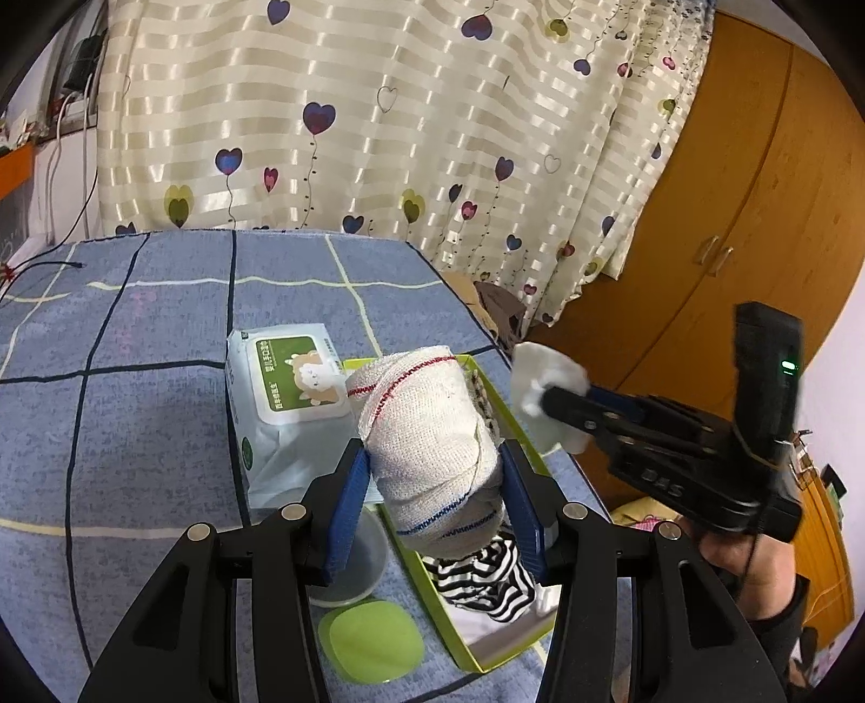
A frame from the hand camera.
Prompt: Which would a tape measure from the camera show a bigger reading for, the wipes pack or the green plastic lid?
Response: the wipes pack

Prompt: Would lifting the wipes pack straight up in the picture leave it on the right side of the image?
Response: no

